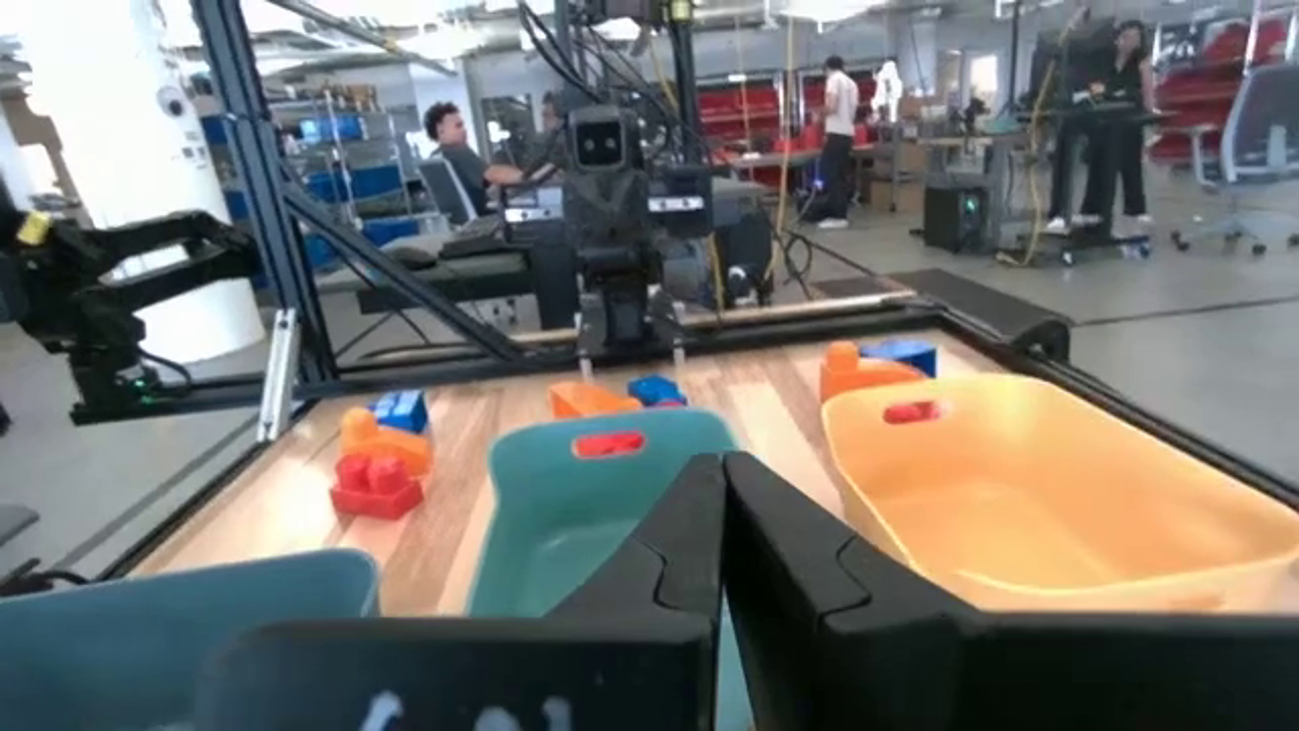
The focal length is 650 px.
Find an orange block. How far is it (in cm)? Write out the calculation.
Position in the image: (372, 439)
Edge pixels: (342, 429), (431, 452)
Span in the image = sqrt((431 - 342)^2 + (452 - 429)^2) = 92 px
Physical span: about 7.2 cm
Distance = focal length * physical span / span in the image = 650 * 7.2 / 92 = 50.9 cm
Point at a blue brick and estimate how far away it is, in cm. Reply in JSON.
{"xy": [398, 409], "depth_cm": 60.6}
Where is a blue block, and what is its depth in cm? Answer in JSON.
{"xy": [908, 352], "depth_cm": 62.0}
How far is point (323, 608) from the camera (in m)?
0.303
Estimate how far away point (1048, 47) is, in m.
4.136
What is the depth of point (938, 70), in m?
4.446
